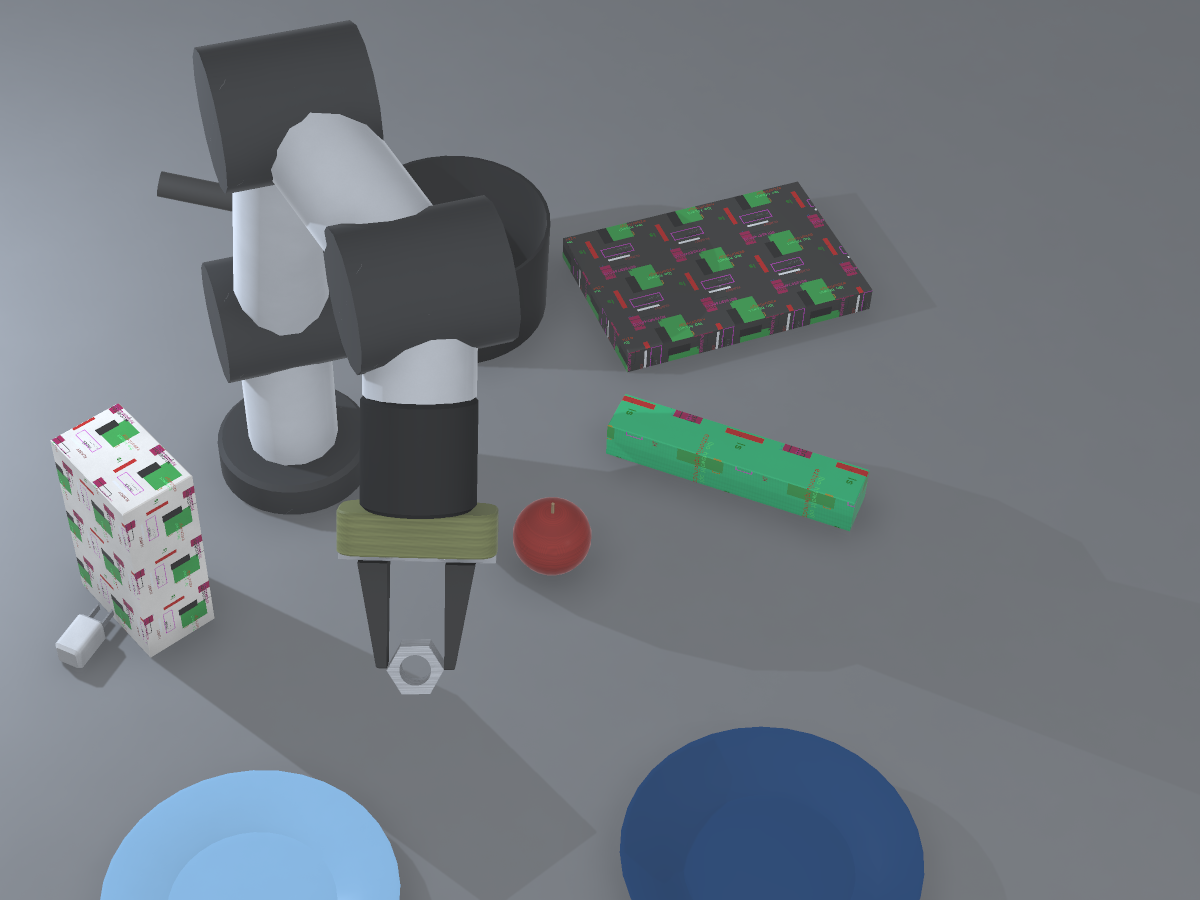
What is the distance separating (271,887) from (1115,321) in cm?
91.5

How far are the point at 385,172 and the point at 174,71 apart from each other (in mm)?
868

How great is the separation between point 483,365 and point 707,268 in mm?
223

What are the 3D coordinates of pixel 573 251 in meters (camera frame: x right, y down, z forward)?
(-0.024, -0.178, 1.960)

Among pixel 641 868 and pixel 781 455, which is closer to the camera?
pixel 641 868

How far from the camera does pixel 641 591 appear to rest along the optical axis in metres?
1.73

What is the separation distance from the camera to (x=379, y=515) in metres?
1.38

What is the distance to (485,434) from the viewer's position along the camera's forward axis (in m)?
1.84

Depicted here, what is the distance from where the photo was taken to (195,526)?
1.61 m

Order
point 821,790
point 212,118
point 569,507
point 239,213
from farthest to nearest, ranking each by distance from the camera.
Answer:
point 569,507
point 821,790
point 239,213
point 212,118

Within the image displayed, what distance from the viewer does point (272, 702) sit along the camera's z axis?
64.84 inches

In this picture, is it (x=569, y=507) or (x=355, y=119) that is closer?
(x=355, y=119)

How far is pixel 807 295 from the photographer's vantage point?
1.93 meters

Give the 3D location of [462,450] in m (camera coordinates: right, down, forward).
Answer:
(-0.086, 0.000, 1.365)

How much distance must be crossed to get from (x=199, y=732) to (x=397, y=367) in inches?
16.56

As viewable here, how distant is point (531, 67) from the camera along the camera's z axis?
85.75 inches

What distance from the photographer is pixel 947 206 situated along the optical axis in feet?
6.75
